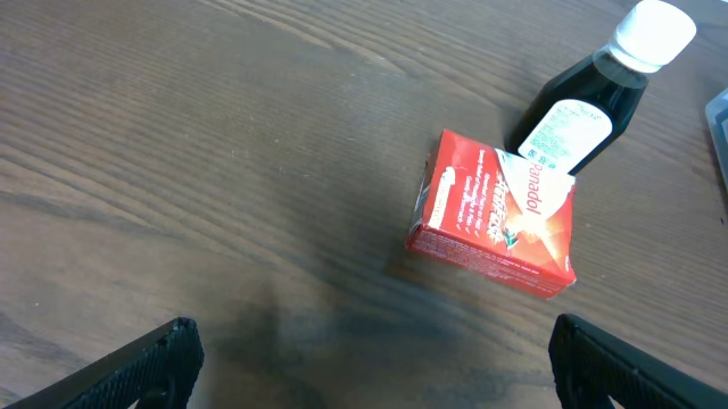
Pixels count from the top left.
[request] how far to the white cap at pixel [655, 30] from the fingertips
[reply] 19.7 cm.
[request] Say how far the tool tip is from the red Panadol box at pixel [491, 223].
[reply] 12.2 cm.
